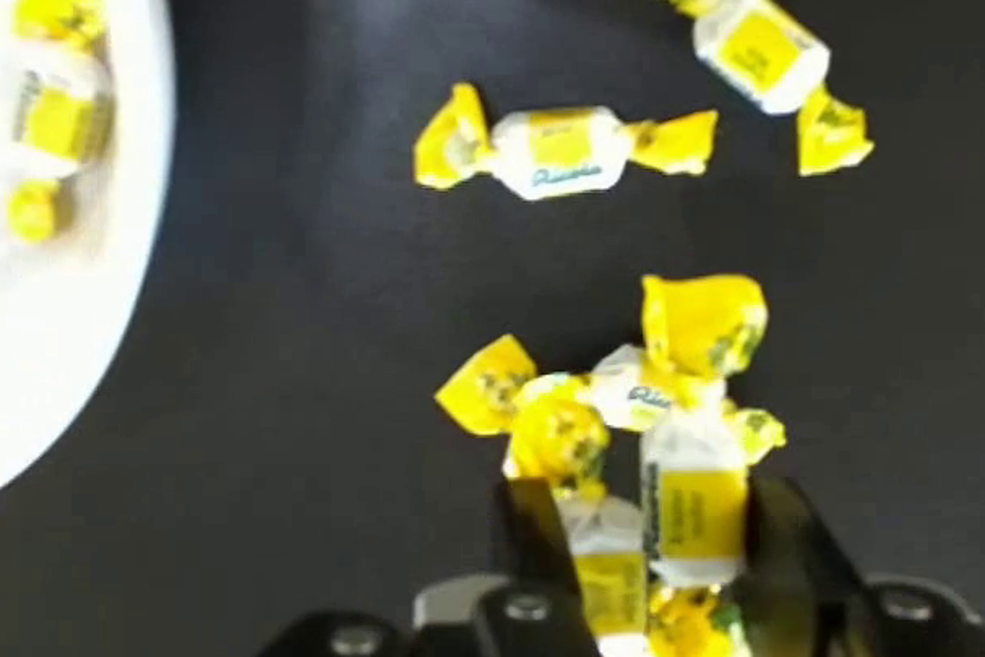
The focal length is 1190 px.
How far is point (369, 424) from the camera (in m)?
0.272
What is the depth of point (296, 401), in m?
0.272
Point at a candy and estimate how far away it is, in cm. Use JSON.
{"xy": [554, 153], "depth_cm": 22.6}
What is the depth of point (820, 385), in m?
0.255
